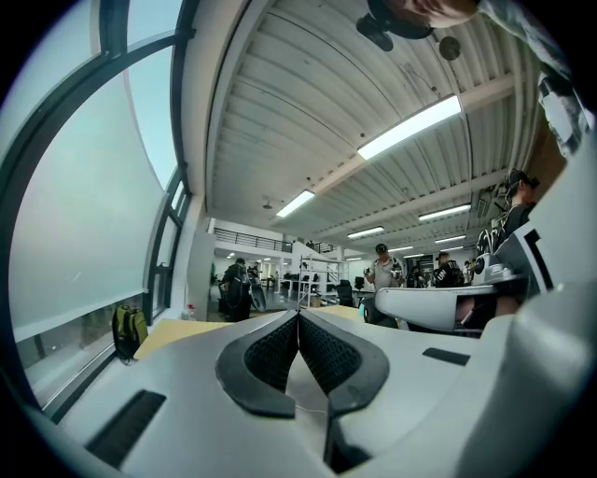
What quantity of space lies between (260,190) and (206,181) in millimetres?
1073

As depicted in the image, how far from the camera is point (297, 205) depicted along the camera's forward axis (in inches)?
103.07

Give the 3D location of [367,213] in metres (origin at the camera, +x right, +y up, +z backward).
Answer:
(1.836, 0.793, -3.450)

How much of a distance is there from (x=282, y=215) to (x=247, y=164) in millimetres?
1291

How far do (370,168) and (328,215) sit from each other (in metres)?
1.847

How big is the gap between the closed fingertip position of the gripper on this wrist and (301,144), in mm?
2078

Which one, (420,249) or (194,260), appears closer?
(194,260)

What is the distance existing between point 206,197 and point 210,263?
60.06 inches

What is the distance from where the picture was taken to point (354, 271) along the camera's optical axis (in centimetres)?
564.1

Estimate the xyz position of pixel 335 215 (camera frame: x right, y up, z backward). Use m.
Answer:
(1.037, 0.766, -3.710)

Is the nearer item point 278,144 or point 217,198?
point 278,144

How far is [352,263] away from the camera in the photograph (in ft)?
18.803

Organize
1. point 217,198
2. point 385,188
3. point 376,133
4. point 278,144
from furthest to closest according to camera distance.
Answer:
1. point 217,198
2. point 385,188
3. point 278,144
4. point 376,133

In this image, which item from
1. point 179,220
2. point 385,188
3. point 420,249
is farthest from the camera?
point 420,249

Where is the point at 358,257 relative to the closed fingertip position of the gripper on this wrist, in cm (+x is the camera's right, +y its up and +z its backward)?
(243.3, -48.7, -522.2)

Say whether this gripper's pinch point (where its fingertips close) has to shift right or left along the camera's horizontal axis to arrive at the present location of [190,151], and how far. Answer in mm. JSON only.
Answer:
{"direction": "left", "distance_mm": 1412}

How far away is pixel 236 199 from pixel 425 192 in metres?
4.188

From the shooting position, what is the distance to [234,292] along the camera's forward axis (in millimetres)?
2037

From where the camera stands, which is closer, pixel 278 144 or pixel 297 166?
pixel 278 144

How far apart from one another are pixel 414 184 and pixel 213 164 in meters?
3.517

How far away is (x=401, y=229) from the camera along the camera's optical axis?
13.556ft

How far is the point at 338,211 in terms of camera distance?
11.429 ft

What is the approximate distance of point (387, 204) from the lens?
292.6 centimetres

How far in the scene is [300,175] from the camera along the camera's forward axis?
231.0 cm

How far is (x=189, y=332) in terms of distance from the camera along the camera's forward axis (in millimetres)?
727

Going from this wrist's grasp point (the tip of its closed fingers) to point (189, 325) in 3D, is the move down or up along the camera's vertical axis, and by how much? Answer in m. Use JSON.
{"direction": "down", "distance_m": 0.556}

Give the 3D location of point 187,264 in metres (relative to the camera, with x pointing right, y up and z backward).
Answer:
(-1.908, -0.370, -2.123)
